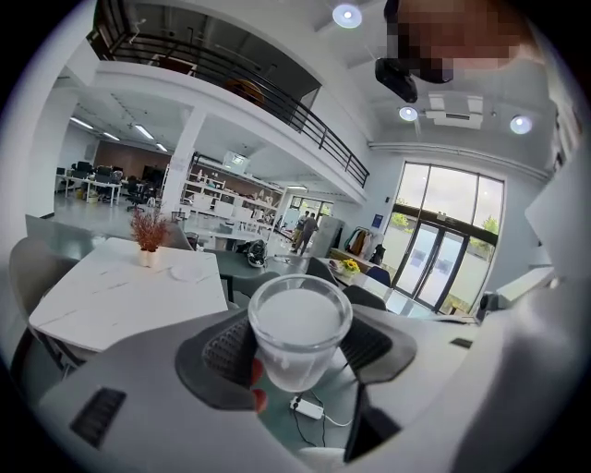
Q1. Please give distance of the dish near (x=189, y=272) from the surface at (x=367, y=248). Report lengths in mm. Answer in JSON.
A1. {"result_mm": 4516}

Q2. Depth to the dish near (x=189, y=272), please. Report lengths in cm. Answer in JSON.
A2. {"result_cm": 56.3}

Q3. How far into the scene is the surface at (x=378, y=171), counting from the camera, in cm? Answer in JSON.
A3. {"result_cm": 439.9}

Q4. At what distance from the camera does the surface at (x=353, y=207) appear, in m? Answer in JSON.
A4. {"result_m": 4.986}

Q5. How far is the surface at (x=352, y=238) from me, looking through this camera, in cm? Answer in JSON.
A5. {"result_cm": 442.6}

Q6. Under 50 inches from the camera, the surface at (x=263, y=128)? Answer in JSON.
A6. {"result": false}

